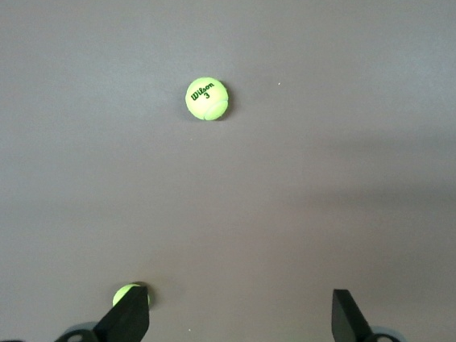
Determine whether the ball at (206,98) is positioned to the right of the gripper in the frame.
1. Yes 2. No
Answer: 2
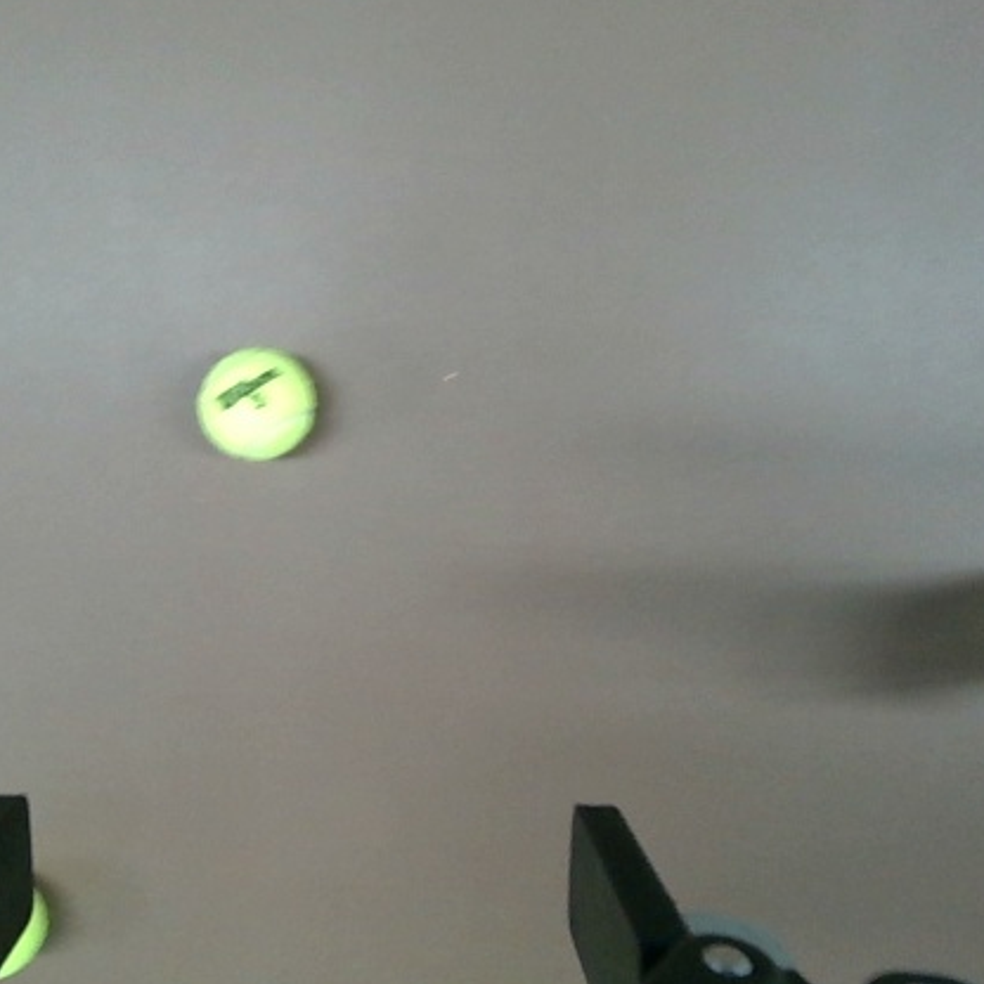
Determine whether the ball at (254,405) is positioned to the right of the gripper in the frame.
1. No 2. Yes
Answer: 1
